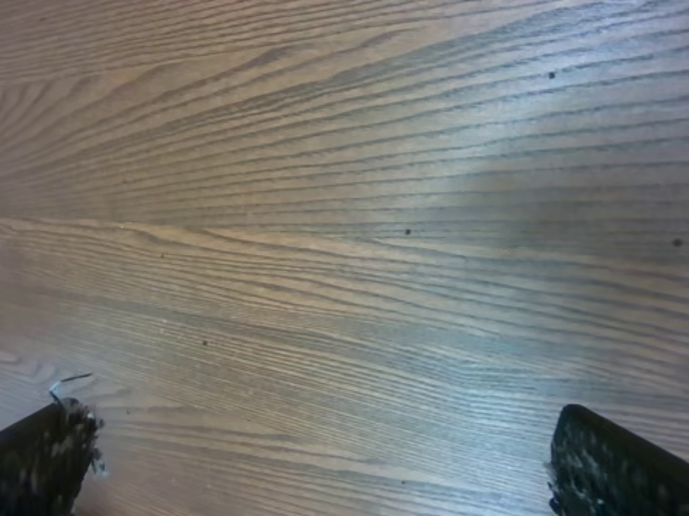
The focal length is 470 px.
Input: What's the depth to the spot at (131,188)?
A: 134cm
B: 20cm
C: 71cm
D: 37cm
Output: D
Input: I want the depth gap: how far behind the spot at (498,350) is the spot at (185,222)?
A: 11cm
B: 6cm
C: 16cm
D: 8cm
Output: D
Input: How far away from the viewer does the spot at (339,263) sit?
A: 17cm
B: 31cm
Output: B
Input: distance camera the spot at (401,119)
A: 27cm
B: 15cm
Output: A
Input: Depth reading at the spot at (372,426)?
A: 21cm
B: 33cm
Output: B
Input: please estimate depth for the spot at (94,254)
A: 41cm
B: 71cm
C: 24cm
Output: A
